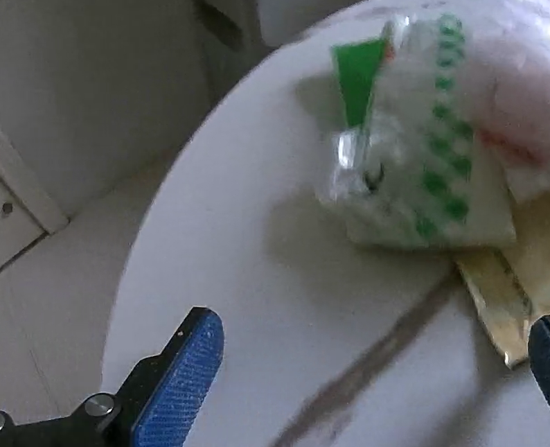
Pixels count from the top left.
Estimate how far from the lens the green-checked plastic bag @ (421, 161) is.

170 millimetres

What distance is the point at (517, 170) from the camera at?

152 millimetres

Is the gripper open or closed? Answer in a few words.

It is open.

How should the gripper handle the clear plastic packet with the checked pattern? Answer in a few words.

Pinch it gently, without crushing it.

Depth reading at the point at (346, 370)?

182 millimetres

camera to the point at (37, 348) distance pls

1076 millimetres

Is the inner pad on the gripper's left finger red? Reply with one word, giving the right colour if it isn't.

Blue

